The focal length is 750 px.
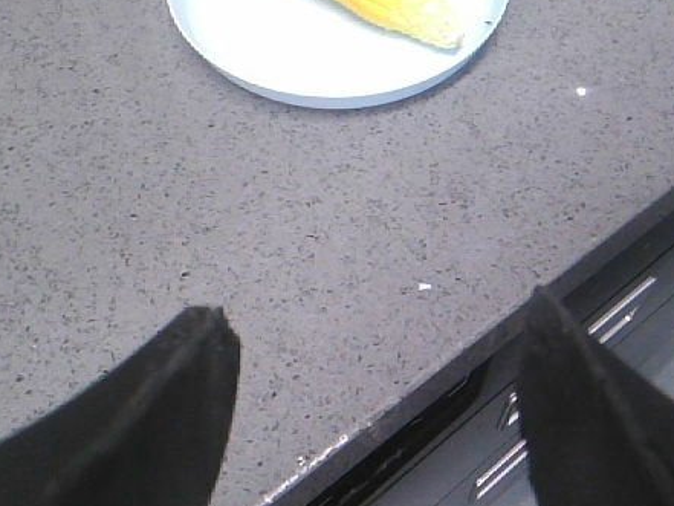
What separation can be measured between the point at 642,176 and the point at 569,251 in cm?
5.6

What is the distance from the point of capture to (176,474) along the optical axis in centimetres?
10.0

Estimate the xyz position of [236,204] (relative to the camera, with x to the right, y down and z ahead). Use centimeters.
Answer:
(-4.6, -2.2, 34.3)

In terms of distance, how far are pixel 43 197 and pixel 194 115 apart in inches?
3.11

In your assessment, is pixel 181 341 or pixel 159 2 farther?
pixel 159 2

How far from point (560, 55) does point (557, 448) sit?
1.038 ft

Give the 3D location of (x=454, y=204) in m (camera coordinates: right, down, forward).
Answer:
(0.053, -0.022, 0.337)

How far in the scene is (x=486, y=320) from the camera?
0.308 metres

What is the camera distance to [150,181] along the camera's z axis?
1.156 feet

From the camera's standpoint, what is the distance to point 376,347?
0.304m

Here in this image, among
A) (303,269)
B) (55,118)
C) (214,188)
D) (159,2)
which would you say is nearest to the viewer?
(303,269)

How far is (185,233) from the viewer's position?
0.337m

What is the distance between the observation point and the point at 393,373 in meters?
0.298

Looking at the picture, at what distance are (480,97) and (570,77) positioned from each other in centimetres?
4.9

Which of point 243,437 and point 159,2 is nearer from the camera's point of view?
point 243,437

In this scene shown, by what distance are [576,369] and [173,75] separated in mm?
327

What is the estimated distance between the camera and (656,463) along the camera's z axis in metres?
0.077

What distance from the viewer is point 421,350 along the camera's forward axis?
302 mm

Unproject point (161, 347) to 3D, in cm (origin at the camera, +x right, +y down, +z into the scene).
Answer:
(-2.3, 1.2, 10.3)

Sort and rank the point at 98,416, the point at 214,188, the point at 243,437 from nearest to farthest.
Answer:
1. the point at 98,416
2. the point at 243,437
3. the point at 214,188

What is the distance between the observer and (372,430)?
294 mm

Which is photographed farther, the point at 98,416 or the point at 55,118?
the point at 55,118

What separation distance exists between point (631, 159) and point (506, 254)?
82 mm
